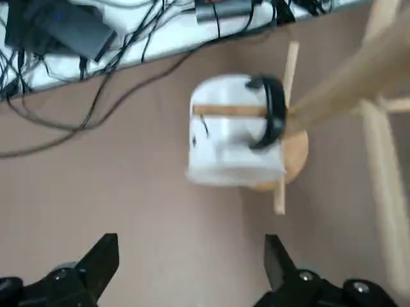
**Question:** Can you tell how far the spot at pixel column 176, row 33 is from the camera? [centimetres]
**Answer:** 42.8 centimetres.

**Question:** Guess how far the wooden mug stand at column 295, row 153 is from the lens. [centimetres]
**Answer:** 39.9 centimetres.

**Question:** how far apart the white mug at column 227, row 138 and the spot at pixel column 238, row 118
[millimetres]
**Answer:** 17 millimetres.

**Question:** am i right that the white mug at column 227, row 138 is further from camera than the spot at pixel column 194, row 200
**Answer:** No.

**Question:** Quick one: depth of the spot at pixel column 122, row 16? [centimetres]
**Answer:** 43.2 centimetres.

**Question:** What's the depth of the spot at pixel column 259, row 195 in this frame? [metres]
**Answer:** 0.417 metres.

